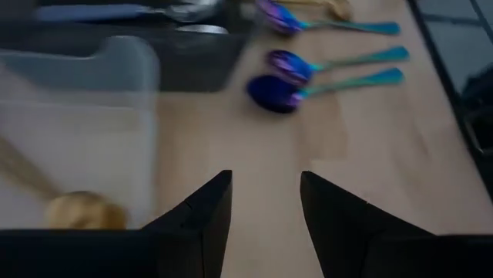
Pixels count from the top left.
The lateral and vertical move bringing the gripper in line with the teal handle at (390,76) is 0.154 m to the right and 0.028 m up.
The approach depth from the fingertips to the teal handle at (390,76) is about 0.199 m.
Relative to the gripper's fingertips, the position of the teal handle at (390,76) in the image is higher.
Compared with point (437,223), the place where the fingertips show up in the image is higher.
